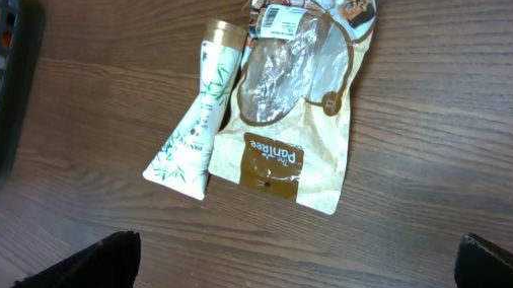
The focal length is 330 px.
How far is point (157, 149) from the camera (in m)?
0.446
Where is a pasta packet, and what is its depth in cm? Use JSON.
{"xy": [281, 141], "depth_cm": 34.5}
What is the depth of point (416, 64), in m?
0.319
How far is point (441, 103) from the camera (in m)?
0.307
